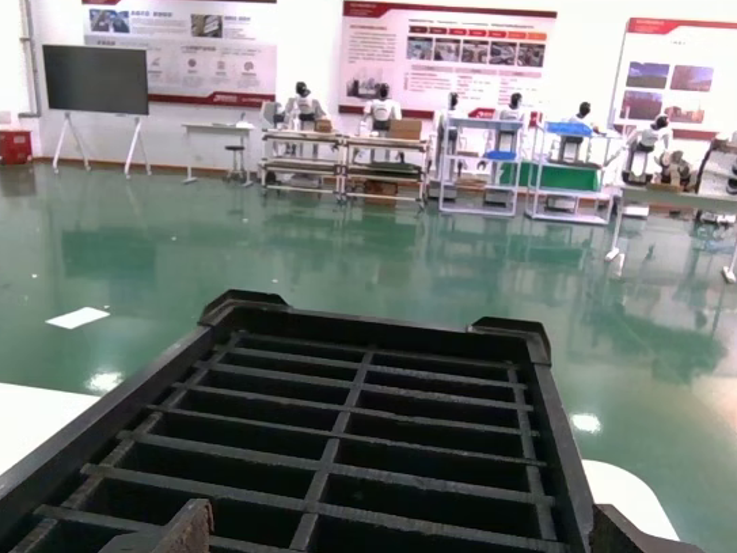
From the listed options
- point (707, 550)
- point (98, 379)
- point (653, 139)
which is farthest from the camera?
point (653, 139)

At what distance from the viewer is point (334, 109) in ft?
23.600

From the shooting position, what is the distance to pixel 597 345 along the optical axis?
2911mm

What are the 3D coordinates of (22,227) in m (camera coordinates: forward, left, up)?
(4.550, 2.985, 0.422)

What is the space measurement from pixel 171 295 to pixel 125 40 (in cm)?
569.0

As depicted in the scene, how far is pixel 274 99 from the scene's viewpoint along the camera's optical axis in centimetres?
724.8

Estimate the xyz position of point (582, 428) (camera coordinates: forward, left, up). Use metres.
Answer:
(2.055, -0.837, -0.594)

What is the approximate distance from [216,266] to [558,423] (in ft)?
12.000

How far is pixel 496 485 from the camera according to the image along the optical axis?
365mm

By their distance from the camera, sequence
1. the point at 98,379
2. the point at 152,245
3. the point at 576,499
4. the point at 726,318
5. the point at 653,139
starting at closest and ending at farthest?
the point at 576,499
the point at 98,379
the point at 726,318
the point at 152,245
the point at 653,139

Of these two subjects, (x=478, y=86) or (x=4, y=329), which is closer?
(x=4, y=329)

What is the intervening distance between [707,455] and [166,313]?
258.5 cm

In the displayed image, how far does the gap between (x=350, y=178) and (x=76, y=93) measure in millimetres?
3889

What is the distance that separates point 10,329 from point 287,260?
201.2 cm

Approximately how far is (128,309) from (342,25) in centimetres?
540.1

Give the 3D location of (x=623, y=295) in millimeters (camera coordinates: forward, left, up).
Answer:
(3906, -1883, -141)

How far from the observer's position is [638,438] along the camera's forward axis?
2009 mm

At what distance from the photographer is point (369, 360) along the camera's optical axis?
1.693 feet

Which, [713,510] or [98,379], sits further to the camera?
[98,379]

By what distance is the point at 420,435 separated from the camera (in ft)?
1.348

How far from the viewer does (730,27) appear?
612.9cm

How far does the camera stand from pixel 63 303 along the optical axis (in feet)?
9.575

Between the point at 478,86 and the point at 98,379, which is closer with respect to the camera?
the point at 98,379
